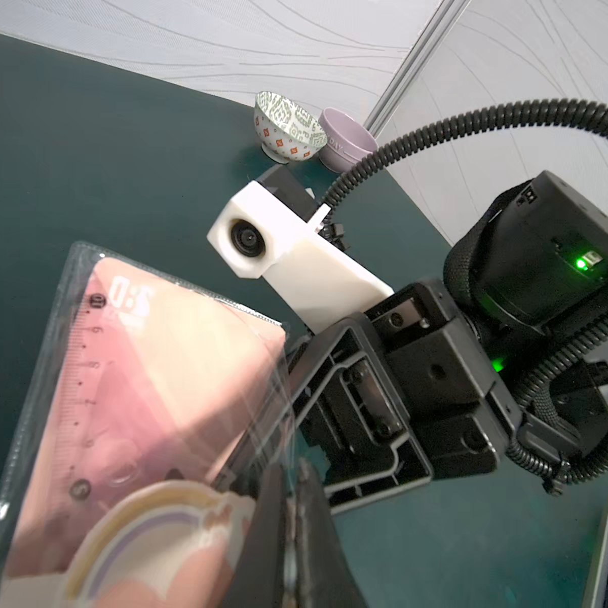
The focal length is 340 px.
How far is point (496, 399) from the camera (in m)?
0.129
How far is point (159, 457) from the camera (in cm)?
10.0
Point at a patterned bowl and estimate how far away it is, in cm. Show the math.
Pixel: (293, 146)
Edge pixels: (256, 101), (311, 156)
Size in the image = √((311 - 256)² + (156 - 101)²) = 78 px
Actual size ≈ 10.6 cm
Distance = focal length × actual size / size in the image = 340 × 10.6 / 78 = 46.2 cm
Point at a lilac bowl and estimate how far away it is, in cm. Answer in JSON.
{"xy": [347, 150], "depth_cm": 53.6}
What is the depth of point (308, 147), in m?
0.479
